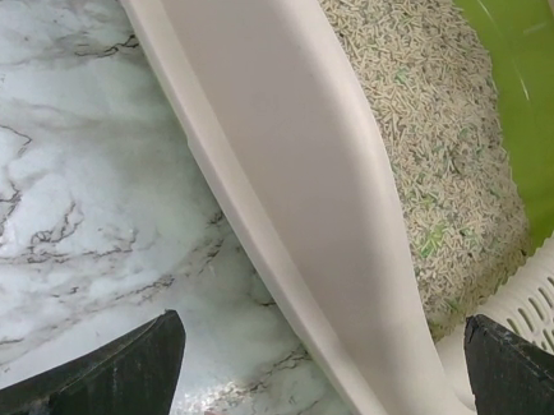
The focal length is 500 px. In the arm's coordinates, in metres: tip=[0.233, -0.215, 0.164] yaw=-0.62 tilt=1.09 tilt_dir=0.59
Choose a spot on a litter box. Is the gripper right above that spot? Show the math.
Litter box: at (253, 67)
Going straight down, the gripper lands at: (179, 322)
Gap right in the image ≈ -0.009 m (as if seen from straight overhead; perspective puts the point's pixel right of the landing spot)
Gap up in the image ≈ 0.093 m
Image right, in the arm's axes = (cos(yaw), sin(yaw)) = (cos(-0.62), sin(-0.62)) = (0.814, -0.581)
Image up, in the arm's axes = (-sin(yaw), cos(yaw)) = (0.581, 0.814)
Move = gap right × image right + gap up × image up = -0.009 × (0.814, -0.581) + 0.093 × (0.581, 0.814) = (0.047, 0.081) m
Target = tip + move = (0.233, -0.215) + (0.047, 0.081) = (0.280, -0.134) m
Length of the move = √(0.047² + 0.081²) = 0.094 m
Lined up (within 0.02 m)? 0.094 ≥ 0.02, so no
